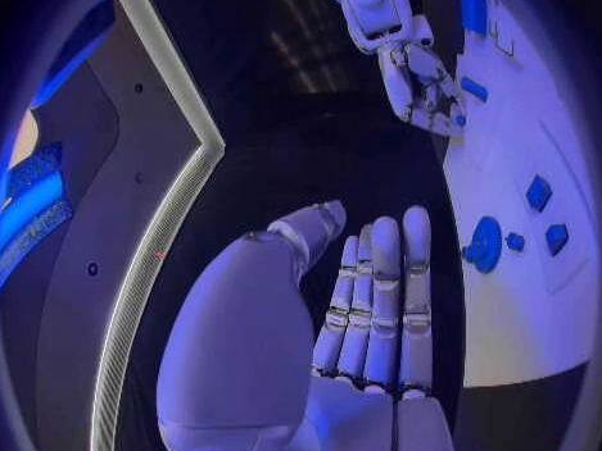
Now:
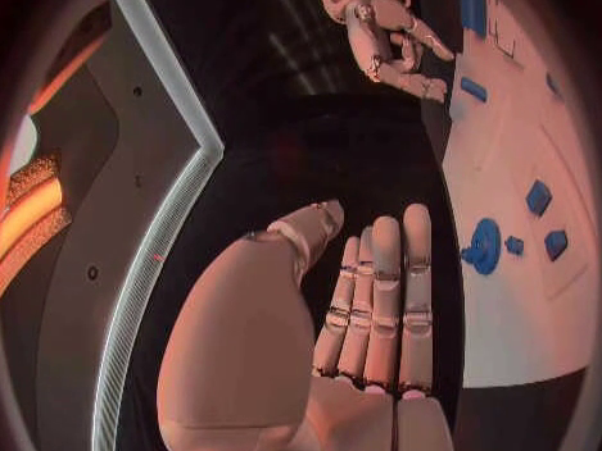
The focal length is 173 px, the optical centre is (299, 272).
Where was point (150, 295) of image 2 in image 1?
[150, 292]
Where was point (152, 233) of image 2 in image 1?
[152, 231]
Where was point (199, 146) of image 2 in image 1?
[200, 144]
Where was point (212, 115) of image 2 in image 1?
[213, 114]
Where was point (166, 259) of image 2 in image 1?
[166, 256]
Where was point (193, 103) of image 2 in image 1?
[193, 101]
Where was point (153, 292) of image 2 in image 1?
[153, 290]
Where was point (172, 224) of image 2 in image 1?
[172, 222]
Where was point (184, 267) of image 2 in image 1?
[184, 265]
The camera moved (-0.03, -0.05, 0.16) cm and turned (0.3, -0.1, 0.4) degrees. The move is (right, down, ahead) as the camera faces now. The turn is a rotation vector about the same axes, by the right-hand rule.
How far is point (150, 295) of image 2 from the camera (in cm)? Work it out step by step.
Match in image 1: (150, 292)
Lens distortion: too large to triangulate
Estimated depth ~ 103.9 cm
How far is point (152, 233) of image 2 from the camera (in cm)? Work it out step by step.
Match in image 1: (152, 231)
Lens distortion: too large to triangulate
Estimated depth ~ 104.0 cm
